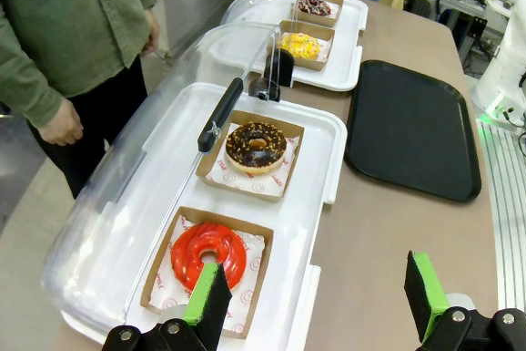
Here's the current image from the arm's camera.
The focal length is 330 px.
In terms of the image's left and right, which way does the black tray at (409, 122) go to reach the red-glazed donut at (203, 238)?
Left.

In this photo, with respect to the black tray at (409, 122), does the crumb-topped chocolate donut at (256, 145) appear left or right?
Left.

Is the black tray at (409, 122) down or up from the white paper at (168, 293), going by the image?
Up.

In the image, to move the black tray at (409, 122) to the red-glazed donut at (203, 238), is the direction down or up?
Down.

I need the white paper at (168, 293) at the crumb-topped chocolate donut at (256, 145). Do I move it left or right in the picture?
Right.

